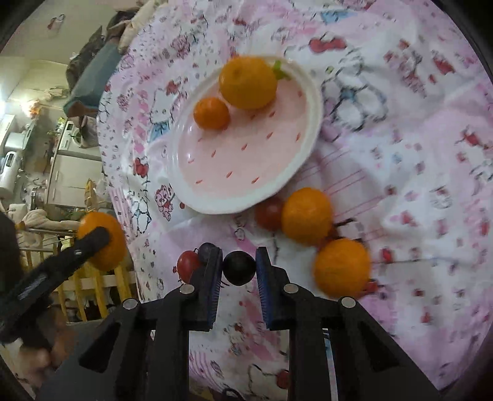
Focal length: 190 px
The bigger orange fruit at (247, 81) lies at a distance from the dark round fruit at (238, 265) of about 158 millimeters.
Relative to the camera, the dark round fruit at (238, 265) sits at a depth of 113 millimeters.
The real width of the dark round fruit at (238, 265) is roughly 22 millimeters.
